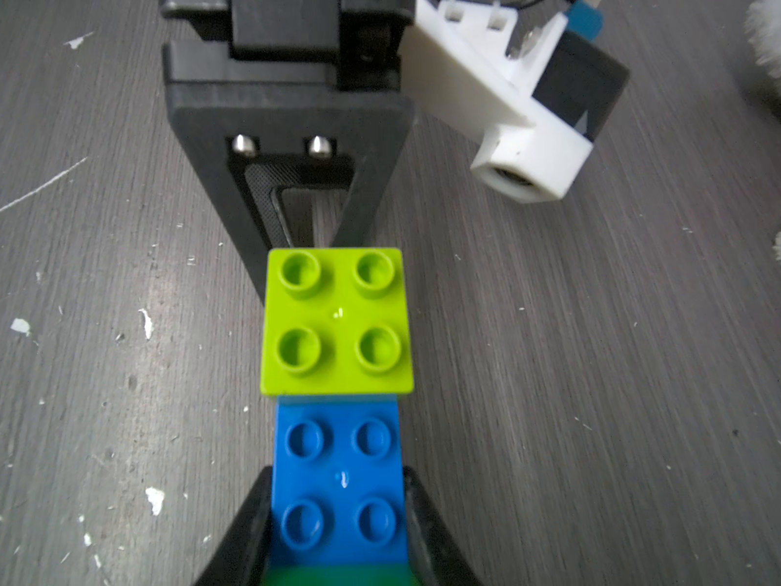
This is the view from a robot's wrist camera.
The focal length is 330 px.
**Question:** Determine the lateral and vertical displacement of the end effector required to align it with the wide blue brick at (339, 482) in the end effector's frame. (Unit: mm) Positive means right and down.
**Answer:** [-3, -18]

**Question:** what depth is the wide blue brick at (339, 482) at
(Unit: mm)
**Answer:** 75

